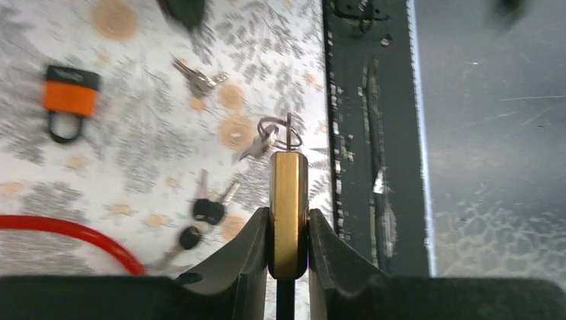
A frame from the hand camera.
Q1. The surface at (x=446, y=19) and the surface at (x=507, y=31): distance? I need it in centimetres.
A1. 11.3 cm.

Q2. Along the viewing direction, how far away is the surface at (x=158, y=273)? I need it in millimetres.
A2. 332 mm.

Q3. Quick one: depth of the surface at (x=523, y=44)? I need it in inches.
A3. 19.6 in.

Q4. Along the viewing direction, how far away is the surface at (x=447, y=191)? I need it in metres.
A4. 0.428 m.

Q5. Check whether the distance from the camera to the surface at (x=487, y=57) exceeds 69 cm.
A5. No.

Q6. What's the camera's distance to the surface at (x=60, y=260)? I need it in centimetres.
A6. 31.4 cm.

